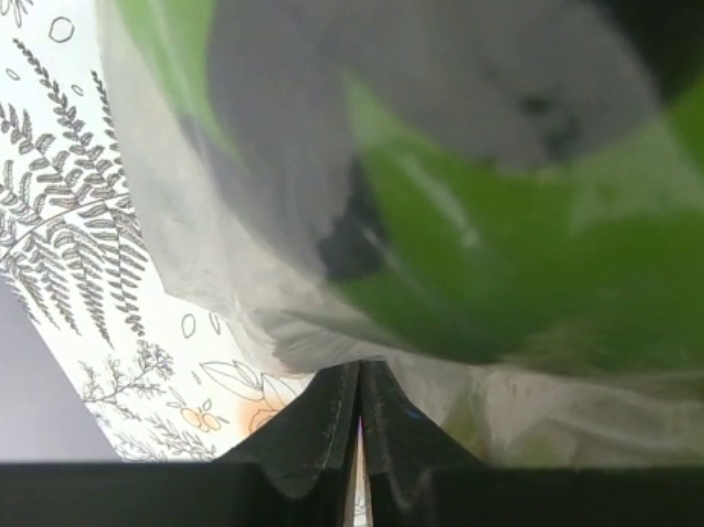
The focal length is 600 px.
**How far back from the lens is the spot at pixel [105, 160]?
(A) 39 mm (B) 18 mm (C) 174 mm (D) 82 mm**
(C)

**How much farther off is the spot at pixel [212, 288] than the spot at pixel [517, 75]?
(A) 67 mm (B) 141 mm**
(A)

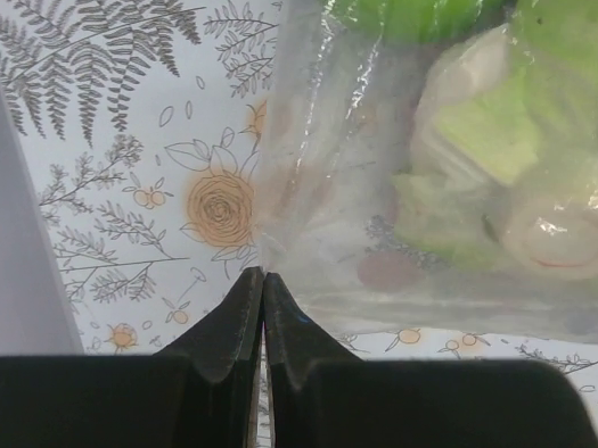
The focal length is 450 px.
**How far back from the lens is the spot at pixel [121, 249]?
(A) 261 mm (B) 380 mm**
(A)

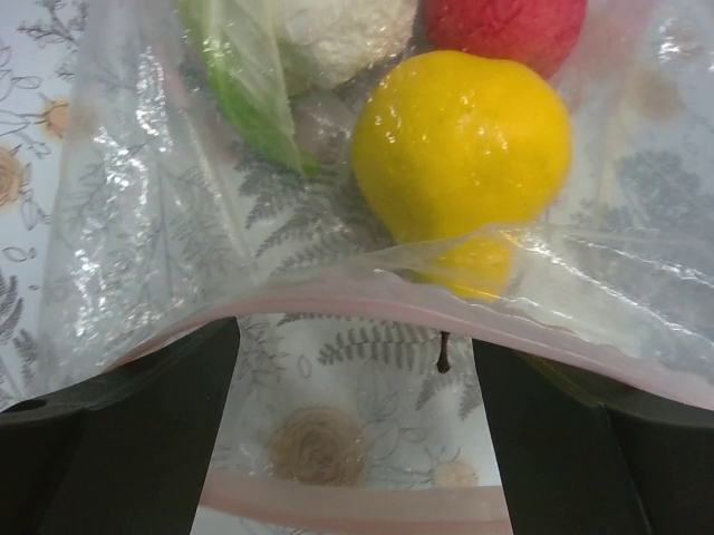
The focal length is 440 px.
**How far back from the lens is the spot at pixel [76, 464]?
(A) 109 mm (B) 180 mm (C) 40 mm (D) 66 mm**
(D)

